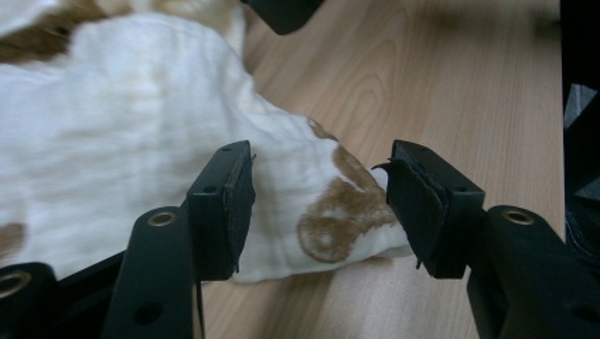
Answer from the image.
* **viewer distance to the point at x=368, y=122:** 0.167 m
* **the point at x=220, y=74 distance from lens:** 0.117 m
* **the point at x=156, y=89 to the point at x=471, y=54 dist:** 0.203 m
